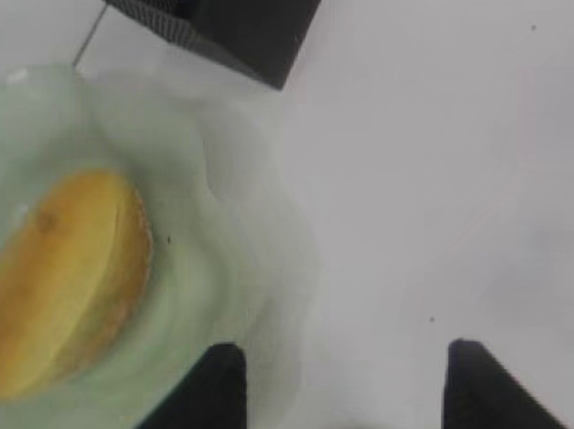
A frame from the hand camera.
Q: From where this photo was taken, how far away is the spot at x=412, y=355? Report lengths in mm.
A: 340
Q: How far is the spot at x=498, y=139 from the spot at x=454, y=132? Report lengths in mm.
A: 21
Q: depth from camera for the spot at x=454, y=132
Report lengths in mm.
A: 338
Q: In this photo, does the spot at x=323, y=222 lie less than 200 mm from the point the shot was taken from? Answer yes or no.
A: No.
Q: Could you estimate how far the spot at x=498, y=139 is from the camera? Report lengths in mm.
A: 332
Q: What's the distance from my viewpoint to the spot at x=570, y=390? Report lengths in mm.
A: 319
